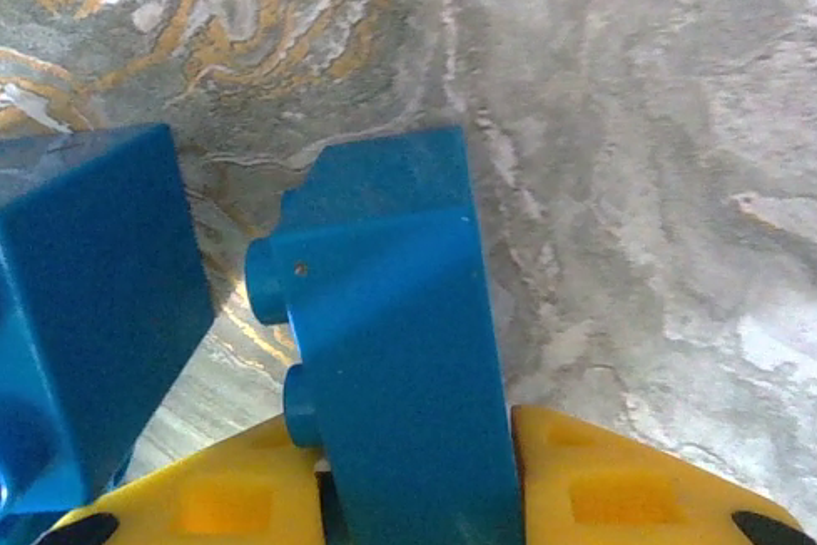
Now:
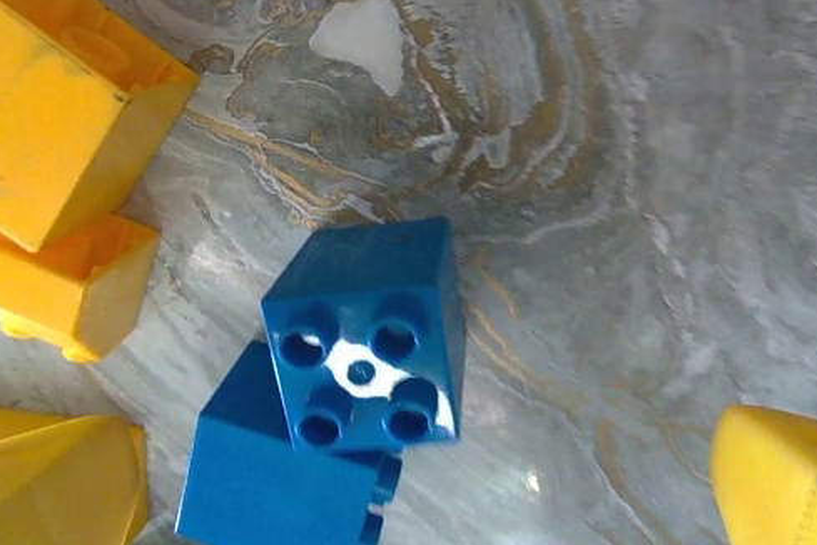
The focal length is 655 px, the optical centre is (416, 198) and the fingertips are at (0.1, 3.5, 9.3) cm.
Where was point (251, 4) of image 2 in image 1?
out of view
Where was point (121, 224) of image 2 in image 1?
out of view
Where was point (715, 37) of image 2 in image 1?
out of view
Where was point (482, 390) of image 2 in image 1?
[245, 390]
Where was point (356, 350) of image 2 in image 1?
out of view
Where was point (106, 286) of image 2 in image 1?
out of view
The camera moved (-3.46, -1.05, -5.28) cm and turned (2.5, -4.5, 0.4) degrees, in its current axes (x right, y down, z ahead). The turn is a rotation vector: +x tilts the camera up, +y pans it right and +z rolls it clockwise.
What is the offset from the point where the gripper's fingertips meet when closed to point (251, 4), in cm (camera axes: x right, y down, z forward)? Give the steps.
Same point in image 1: out of view, so can't triangulate
Depth by eye ≈ 13.8 cm
Right of the camera = (x - centre x) × depth / focal length = (251 - 416) × 13.8 / 655 = -3.5 cm
Down from the camera = (y - centre y) × depth / focal length = (4 - 198) × 13.8 / 655 = -4.1 cm
Offset = (right, down, depth) - fingertips = (-3.5, -4.1, 13.8) - (0.1, 3.5, 9.3) = (-3.6, -7.6, 4.5) cm
Is that point where the fingertips would close? no
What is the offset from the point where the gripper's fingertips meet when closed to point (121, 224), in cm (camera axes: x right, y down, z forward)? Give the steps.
Same point in image 1: out of view, so can't triangulate
Depth by eye ≈ 15.0 cm
Right of the camera = (x - centre x) × depth / focal length = (121 - 416) × 15.0 / 655 = -6.8 cm
Down from the camera = (y - centre y) × depth / focal length = (224 - 198) × 15.0 / 655 = 0.6 cm
Offset = (right, down, depth) - fingertips = (-6.8, 0.6, 15.0) - (0.1, 3.5, 9.3) = (-6.9, -2.9, 5.7) cm
Is that point where the fingertips would close? no
